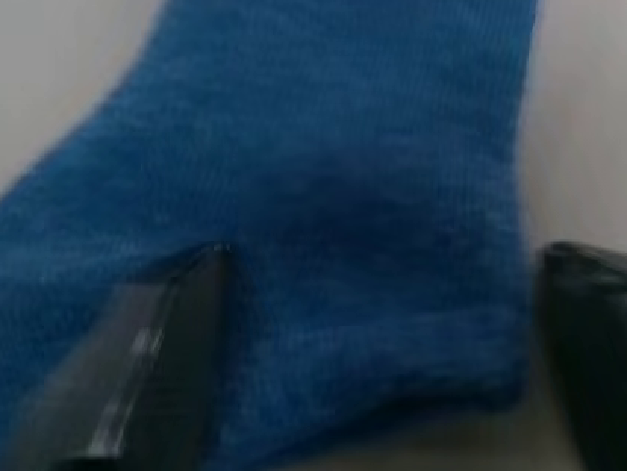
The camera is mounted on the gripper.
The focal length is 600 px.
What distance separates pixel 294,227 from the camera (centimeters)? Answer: 9.9 cm
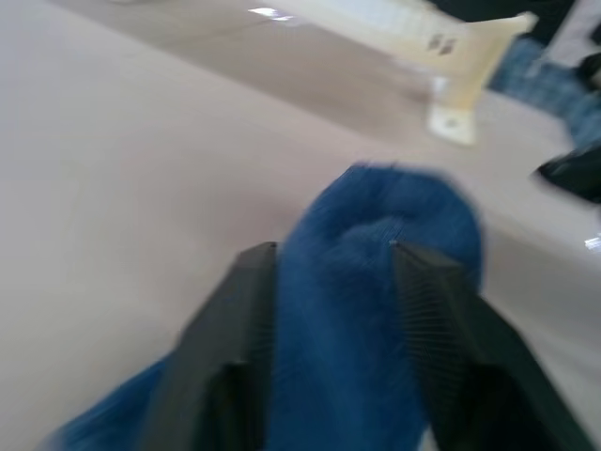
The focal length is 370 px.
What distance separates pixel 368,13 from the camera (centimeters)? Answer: 24.9 cm
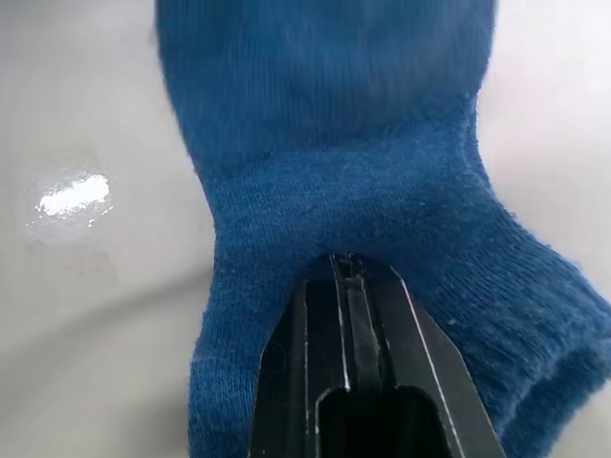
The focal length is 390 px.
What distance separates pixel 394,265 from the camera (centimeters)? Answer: 9.3 cm
